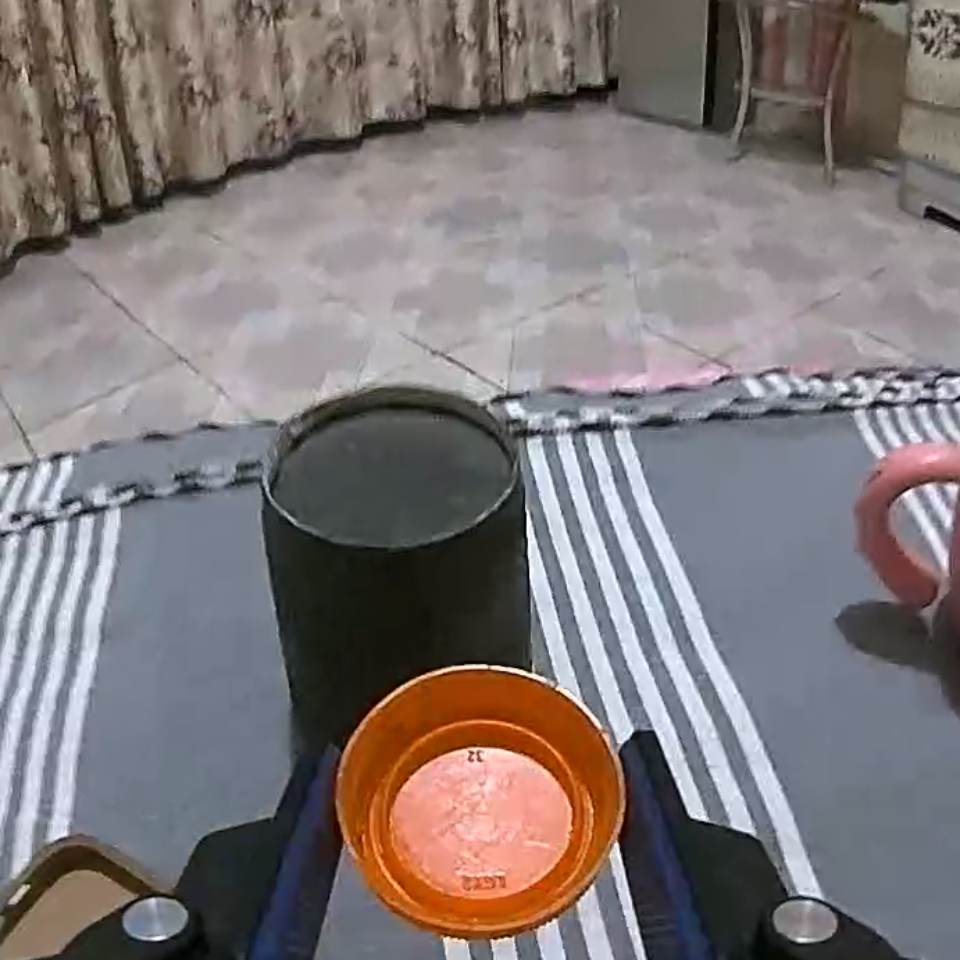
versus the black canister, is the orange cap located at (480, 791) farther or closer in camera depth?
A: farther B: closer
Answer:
B
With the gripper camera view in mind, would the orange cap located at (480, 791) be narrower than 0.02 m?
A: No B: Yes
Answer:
A
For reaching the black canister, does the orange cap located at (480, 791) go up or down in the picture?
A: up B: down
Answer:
A
